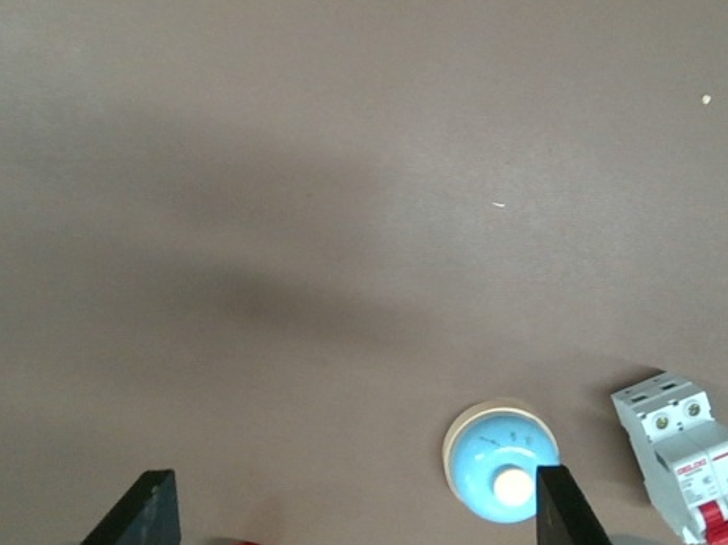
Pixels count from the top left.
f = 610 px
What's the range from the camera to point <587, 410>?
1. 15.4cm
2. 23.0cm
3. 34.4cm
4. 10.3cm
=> 3
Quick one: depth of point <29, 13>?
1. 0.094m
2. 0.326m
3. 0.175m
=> 2
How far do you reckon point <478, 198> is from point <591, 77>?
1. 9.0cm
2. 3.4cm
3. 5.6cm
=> 1
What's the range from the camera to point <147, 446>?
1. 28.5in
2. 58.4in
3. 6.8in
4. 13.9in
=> 4
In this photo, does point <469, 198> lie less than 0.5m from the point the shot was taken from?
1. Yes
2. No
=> 1
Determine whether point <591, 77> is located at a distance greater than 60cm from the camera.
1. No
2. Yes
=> 1
